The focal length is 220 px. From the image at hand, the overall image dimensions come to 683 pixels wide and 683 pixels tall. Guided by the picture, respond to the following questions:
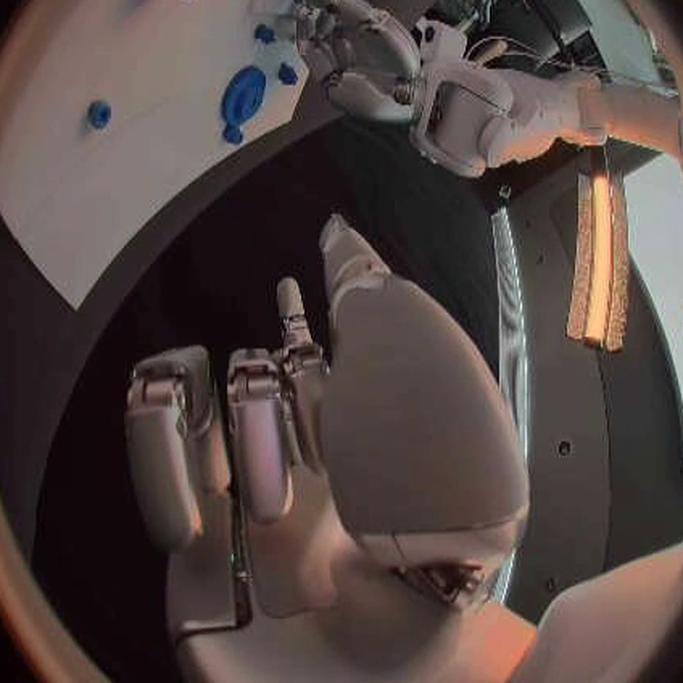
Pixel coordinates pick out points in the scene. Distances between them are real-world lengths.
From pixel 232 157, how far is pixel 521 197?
9.352ft

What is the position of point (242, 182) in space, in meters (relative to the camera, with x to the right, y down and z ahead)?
(-0.187, -0.234, 0.339)

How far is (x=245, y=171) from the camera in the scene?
1.080 feet

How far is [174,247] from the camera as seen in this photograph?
0.856 ft

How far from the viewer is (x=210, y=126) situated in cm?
16.7

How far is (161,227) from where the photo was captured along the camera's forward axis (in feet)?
0.694

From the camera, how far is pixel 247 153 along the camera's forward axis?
297 millimetres

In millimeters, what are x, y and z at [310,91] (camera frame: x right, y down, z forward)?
(-62, -368, 294)

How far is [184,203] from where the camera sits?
9.22 inches

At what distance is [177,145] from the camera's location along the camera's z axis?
14.5cm

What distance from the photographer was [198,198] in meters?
0.259

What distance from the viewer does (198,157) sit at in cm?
18.5

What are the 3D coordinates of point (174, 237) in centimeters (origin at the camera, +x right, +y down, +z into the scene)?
(-24.7, -11.9, 25.1)
